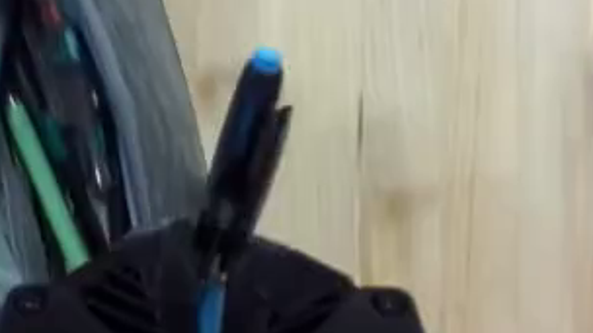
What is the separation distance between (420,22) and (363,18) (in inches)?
1.28

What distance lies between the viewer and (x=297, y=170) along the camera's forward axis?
38.0 cm

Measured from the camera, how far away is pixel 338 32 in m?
0.394

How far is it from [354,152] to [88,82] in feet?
0.486

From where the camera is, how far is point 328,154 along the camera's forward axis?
0.385m

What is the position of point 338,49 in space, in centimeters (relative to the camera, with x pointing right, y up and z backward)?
(2.2, 6.3, -39.3)

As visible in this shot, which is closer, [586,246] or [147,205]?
[147,205]

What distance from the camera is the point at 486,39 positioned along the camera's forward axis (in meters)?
0.418

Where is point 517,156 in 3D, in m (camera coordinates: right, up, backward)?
(0.121, 0.005, -0.416)

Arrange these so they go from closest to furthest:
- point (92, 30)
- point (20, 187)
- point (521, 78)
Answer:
point (92, 30), point (20, 187), point (521, 78)

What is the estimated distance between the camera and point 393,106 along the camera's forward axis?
0.398 meters

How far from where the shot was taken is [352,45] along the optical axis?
395 millimetres

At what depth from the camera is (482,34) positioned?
0.418 meters

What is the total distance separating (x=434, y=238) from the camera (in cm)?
39.7

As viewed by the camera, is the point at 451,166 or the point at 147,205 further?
the point at 451,166

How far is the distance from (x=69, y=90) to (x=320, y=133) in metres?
0.136

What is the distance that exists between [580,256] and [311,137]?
16.8 centimetres

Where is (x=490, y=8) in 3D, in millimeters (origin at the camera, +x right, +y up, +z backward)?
(107, 88, -421)

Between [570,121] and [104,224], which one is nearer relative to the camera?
[104,224]

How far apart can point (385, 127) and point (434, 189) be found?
43mm

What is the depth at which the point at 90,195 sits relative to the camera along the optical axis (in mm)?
318

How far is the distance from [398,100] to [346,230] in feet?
0.254

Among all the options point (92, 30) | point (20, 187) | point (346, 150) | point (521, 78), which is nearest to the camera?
point (92, 30)
